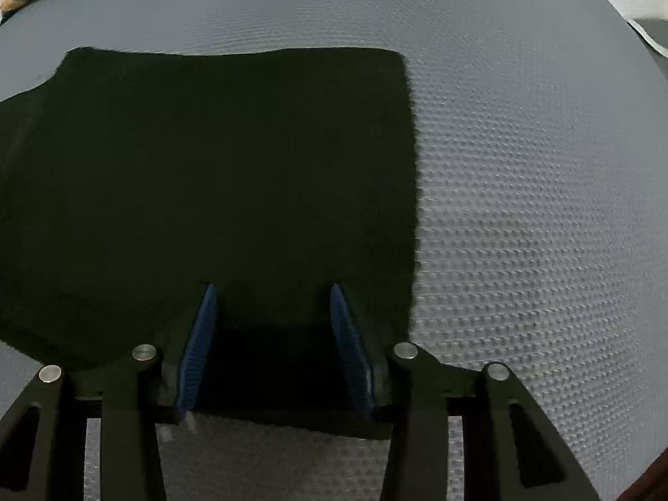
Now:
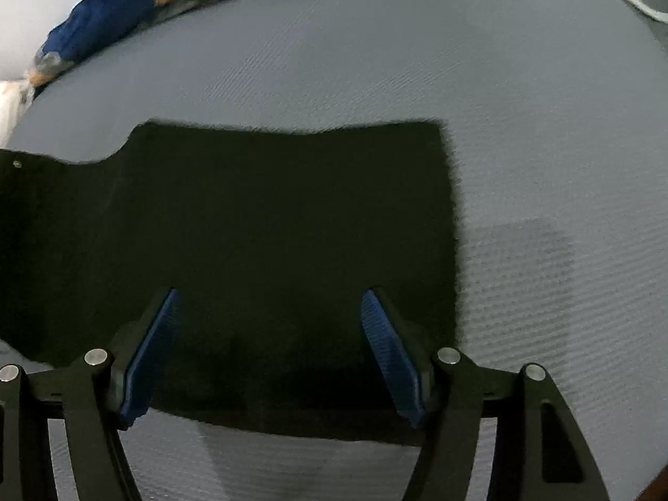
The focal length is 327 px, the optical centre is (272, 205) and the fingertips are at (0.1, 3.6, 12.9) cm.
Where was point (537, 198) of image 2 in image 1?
[509, 185]
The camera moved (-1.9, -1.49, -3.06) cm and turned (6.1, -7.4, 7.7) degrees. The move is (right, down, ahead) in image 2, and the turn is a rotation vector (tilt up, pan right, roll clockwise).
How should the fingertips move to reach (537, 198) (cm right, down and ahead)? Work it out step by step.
Same point in image 1: (509, 185)
Lens distortion: too large to triangulate
Depth ≈ 16.6 cm
Right of the camera ≈ 17.9 cm
Down from the camera ≈ -0.5 cm
From the fingertips = (right, down, depth) - fingertips = (17.9, -0.5, 16.6) - (0.1, 3.6, 12.9) = (17.8, -4.1, 3.7) cm
Between the fingers? no
